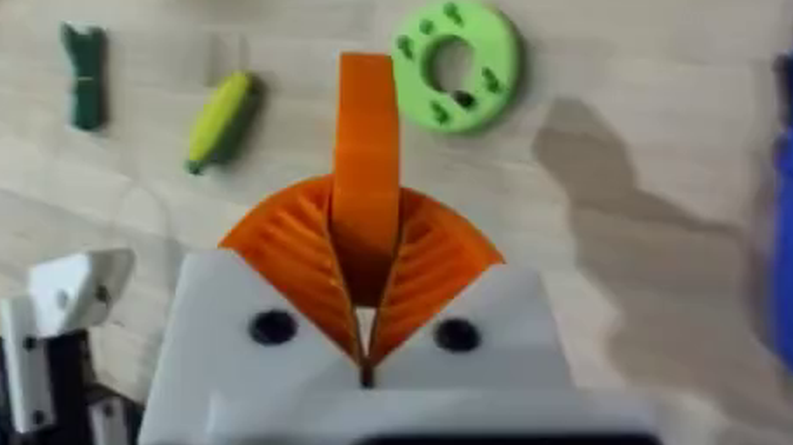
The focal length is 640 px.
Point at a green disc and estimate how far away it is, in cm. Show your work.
Pixel: (459, 112)
Opposite edges: (455, 0), (455, 132)
Apparent span = 132 − 0 = 132 px
Actual span ≈ 8.7 cm
Depth = focal length × actual span / apparent span = 640 × 8.7 / 132 = 42.2 cm
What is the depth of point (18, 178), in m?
0.68
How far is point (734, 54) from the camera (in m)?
0.35
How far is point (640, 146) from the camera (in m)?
0.37
